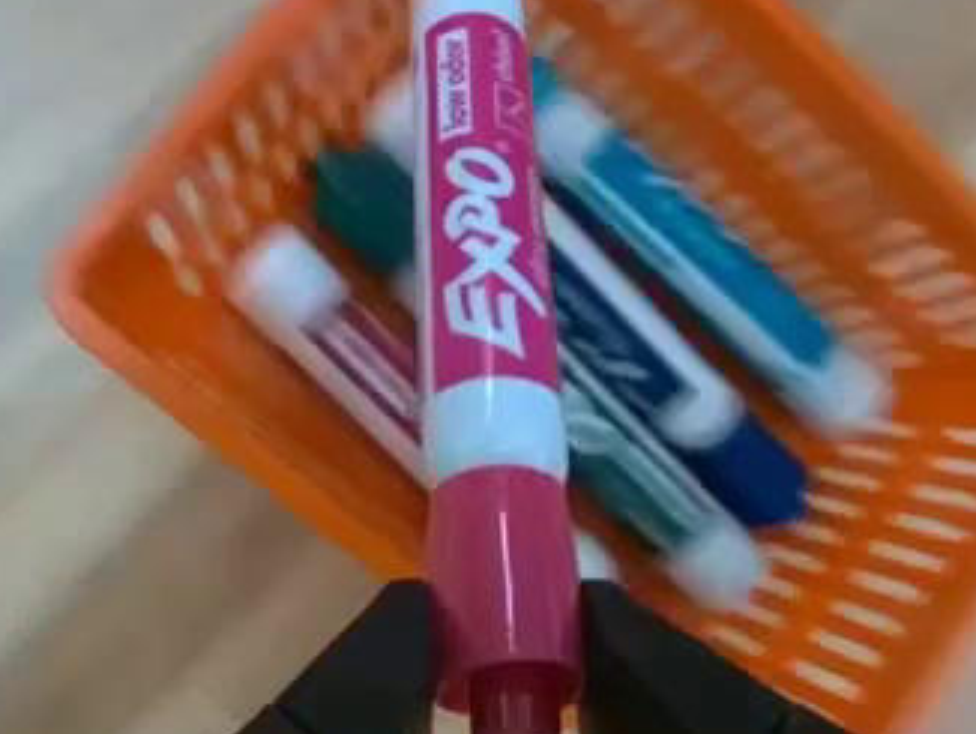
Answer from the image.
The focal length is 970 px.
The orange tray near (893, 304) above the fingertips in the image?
Yes
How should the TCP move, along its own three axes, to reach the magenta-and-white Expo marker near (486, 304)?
0.002 m left, 0.034 m up, 0.018 m forward
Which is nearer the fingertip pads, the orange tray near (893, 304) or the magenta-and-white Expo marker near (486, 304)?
The magenta-and-white Expo marker
